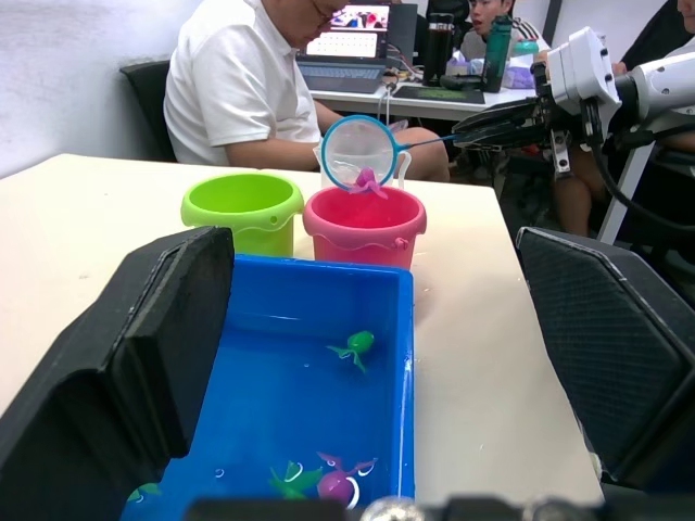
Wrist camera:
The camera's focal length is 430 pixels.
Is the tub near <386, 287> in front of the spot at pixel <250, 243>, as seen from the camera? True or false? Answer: True
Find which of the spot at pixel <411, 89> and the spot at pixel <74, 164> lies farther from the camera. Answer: The spot at pixel <411, 89>
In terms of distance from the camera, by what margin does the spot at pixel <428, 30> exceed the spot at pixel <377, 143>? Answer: 91.5 cm
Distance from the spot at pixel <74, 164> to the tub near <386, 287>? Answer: 68.5 cm
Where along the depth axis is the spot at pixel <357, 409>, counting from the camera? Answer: 29.8 cm
